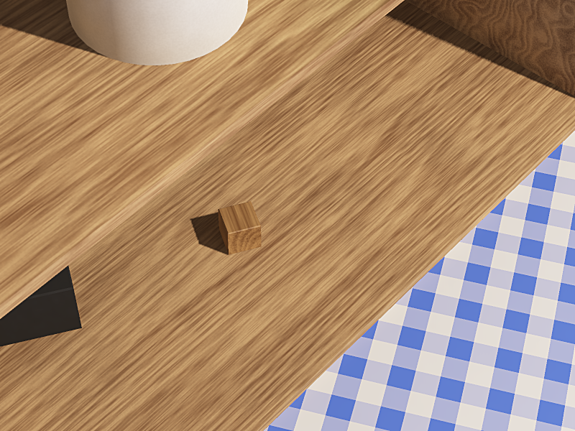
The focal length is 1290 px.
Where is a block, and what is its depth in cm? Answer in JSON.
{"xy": [239, 228], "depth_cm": 64.8}
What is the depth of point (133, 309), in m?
0.64
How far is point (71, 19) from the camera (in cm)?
45.5
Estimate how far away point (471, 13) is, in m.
0.75
